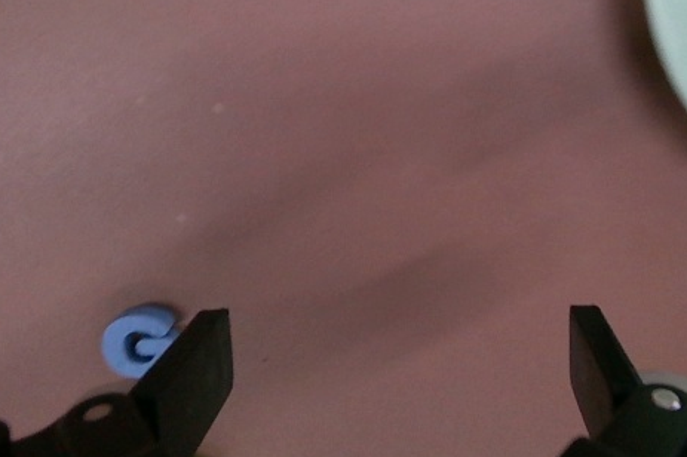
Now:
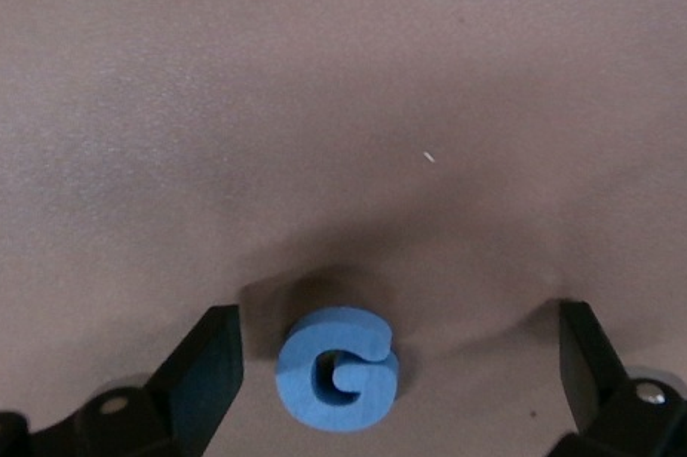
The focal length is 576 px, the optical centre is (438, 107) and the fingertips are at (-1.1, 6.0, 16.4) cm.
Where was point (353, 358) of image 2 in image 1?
[147, 336]
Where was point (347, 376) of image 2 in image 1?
[144, 346]
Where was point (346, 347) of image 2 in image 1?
[142, 330]
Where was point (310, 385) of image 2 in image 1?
[122, 351]
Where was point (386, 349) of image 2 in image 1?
[167, 329]
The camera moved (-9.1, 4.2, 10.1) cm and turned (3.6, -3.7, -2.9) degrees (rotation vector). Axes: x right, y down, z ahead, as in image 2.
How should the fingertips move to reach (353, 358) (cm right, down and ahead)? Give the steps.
Match in image 1: (147, 336)
Lens distortion: small
Corrected for the turn = (147, 336) rotated by (-3.6, 3.7, 2.9) degrees = (173, 357)
Parallax in x = 173 - 353 = -180 px
Pixels from centre = 173 - 438 = -265 px
Depth = (focal length * move right - pixels from centre * move ahead) / parallax = (576 * (-9.1) - (-265) * 10.1) / (-180) = (-5241.6 - (-2676.5)) / (-180) = -2565.1 / (-180) = 14.3 cm
Right of the camera = (x - centre x) * depth / focal length = (353 - 438) * 14.3 / 576 = -2.1 cm
Down from the camera = (y - centre y) * depth / focal length = (358 - 107) * 14.3 / 576 = 6.2 cm
From the fingertips = (right, down, depth) - fingertips = (-2.1, 6.2, 14.3) - (-1.1, 6.0, 16.4) = (-1.0, 0.2, -2.1) cm
Would the fingertips close on that exact spot? yes
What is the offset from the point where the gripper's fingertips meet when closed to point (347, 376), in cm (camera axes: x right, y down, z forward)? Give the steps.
Match in image 1: (144, 346)
Lens distortion: small
Corrected for the turn = (144, 346) rotated by (-3.6, 3.7, 2.9) degrees = (170, 367)
Parallax in x = 170 - 347 = -177 px
Pixels from centre = 170 - 438 = -268 px
Depth = (focal length * move right - pixels from centre * move ahead) / parallax = (576 * (-9.1) - (-268) * 10.1) / (-177) = (-5241.6 - (-2706.8)) / (-177) = -2534.8 / (-177) = 14.3 cm
Right of the camera = (x - centre x) * depth / focal length = (347 - 438) * 14.3 / 576 = -2.3 cm
Down from the camera = (y - centre y) * depth / focal length = (376 - 107) * 14.3 / 576 = 6.7 cm
From the fingertips = (right, down, depth) - fingertips = (-2.3, 6.7, 14.3) - (-1.1, 6.0, 16.4) = (-1.2, 0.7, -2.1) cm
Would the fingertips close on that exact spot? yes
